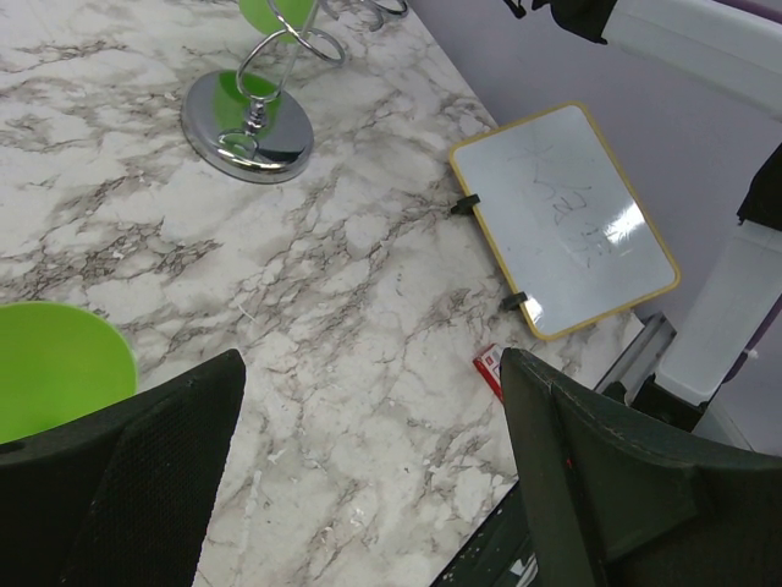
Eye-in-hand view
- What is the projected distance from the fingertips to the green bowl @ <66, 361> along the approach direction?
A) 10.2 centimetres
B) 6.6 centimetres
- B
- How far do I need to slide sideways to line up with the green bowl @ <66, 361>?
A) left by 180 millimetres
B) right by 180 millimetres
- A
